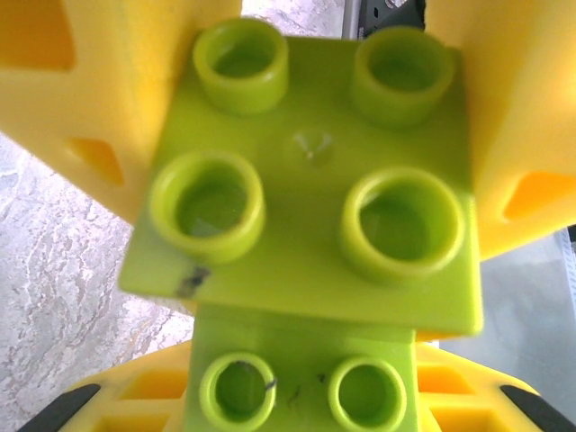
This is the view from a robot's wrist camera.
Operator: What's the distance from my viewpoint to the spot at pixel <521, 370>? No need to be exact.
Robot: 376 mm, roughly.
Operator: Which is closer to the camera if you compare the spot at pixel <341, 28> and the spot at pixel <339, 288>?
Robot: The spot at pixel <339, 288>, I think.
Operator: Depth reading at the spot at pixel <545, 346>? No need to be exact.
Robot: Looks like 426 mm.
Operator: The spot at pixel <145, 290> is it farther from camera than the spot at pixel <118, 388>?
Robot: No
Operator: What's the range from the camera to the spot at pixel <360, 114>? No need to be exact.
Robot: 36 mm.
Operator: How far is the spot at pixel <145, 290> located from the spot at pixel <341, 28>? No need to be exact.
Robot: The distance is about 379 mm.
